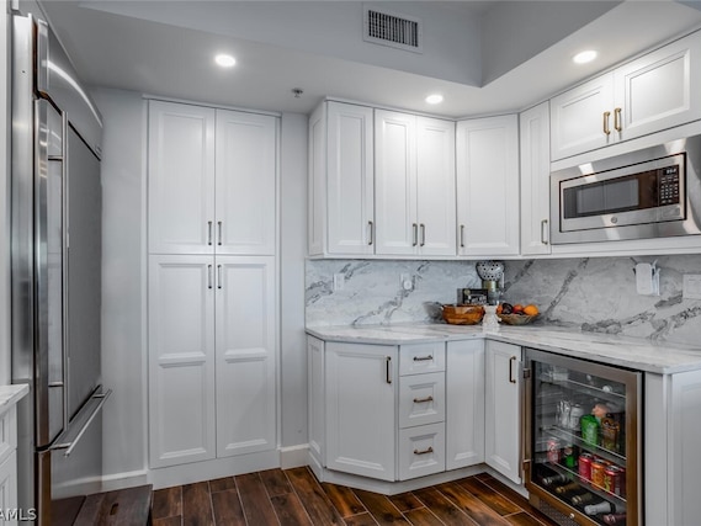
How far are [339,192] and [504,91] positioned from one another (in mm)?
1160

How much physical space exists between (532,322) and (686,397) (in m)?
1.29

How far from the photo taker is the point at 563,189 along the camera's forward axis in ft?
8.27

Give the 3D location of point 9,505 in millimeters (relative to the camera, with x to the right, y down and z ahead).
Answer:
(-996, 708, 1229)

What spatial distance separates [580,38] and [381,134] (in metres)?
1.19

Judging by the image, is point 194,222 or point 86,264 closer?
point 86,264

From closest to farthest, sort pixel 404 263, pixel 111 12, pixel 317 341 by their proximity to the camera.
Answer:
pixel 111 12, pixel 317 341, pixel 404 263

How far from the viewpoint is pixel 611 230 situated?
7.32 ft

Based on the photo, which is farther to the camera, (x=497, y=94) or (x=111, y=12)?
(x=497, y=94)

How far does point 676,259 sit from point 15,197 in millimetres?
2944

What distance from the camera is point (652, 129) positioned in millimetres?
2041

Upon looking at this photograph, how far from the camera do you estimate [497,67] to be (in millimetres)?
2399

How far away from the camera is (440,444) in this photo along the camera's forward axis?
99.9 inches

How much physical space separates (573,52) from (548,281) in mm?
1510

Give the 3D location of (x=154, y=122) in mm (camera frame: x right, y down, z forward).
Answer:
(-1189, -851, 2569)

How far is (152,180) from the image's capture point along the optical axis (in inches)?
101

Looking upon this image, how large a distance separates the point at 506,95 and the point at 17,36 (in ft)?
7.93

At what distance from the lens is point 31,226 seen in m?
1.37

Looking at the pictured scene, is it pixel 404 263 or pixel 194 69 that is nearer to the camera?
pixel 194 69

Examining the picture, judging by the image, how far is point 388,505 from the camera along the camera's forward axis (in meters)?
2.34

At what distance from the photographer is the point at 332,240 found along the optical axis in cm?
264

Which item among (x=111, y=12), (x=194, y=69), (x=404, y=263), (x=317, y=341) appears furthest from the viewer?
(x=404, y=263)

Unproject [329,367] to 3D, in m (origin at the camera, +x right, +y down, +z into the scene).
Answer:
(-0.13, 0.63, 2.56)
